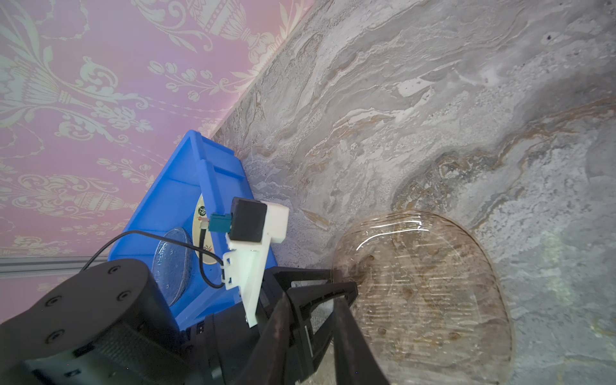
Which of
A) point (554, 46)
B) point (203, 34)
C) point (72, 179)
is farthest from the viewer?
point (72, 179)

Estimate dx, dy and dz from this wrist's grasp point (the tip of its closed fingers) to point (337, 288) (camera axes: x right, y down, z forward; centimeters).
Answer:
(2.8, 4.0, 11.2)

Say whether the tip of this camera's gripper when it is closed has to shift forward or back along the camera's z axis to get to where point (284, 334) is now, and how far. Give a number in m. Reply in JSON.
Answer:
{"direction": "back", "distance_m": 0.021}

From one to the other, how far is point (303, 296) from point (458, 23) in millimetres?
304

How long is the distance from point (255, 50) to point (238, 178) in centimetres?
25.1

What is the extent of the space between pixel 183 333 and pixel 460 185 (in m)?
0.27

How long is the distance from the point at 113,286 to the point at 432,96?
30.8cm

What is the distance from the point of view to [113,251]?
1.499 feet

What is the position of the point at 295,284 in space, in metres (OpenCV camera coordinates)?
(-0.018, 0.108, 0.257)

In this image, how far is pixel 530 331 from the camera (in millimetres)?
160

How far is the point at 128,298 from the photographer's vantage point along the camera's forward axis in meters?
0.12

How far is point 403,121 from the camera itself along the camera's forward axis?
9.72 inches

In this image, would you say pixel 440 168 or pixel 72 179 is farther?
pixel 72 179

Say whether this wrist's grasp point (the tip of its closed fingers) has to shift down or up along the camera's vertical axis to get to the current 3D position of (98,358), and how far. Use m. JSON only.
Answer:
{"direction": "down", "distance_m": 0.029}

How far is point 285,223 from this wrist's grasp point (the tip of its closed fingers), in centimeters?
9.1

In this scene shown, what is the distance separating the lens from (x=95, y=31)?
323 mm

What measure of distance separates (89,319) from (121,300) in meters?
0.01

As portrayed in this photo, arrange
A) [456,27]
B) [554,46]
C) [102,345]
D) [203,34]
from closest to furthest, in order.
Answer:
[102,345] < [554,46] < [456,27] < [203,34]

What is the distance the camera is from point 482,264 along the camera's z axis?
183 millimetres

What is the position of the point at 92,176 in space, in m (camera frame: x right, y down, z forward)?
(-0.510, -0.024, 0.508)

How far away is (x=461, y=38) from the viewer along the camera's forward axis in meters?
0.23

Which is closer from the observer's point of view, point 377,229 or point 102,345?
point 102,345

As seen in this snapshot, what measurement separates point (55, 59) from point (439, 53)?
0.54 meters

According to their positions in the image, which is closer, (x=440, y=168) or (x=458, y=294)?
(x=458, y=294)

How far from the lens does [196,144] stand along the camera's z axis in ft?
1.06

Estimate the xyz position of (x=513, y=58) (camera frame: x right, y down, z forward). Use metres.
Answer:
(0.187, -0.111, 0.198)

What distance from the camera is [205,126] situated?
517 mm
